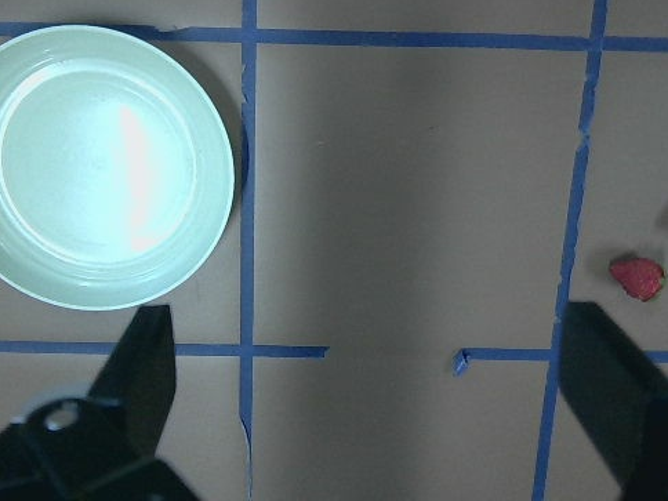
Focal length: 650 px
The distance between the camera and the strawberry at x=641, y=276 comes out to 45.8 centimeters.
The horizontal offset in the image from the tool tip to the strawberry at x=641, y=276 is 21.0 centimeters to the right.
Straight-line range from the fingertips to the plate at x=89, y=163: 33.9 centimeters.
